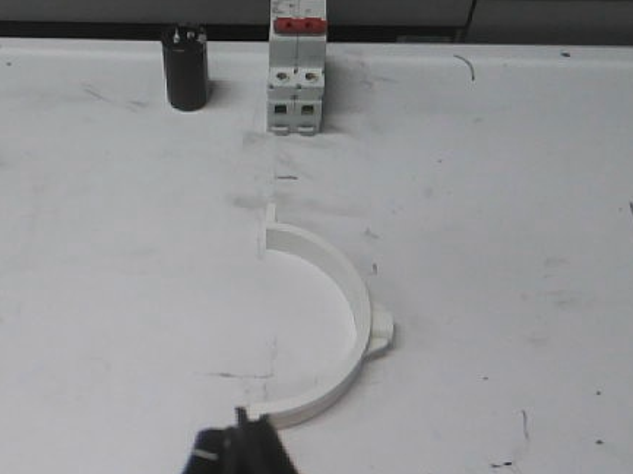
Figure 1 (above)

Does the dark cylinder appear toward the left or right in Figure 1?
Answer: Left
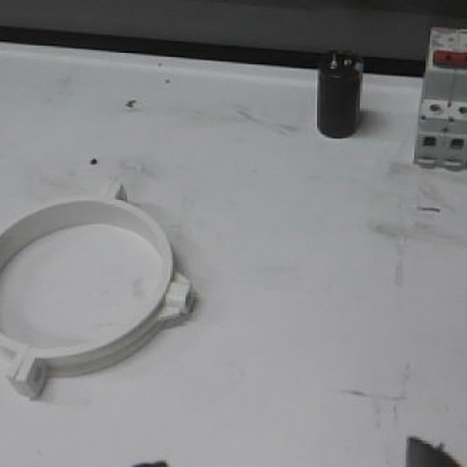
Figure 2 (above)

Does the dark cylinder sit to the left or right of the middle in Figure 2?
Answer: Right
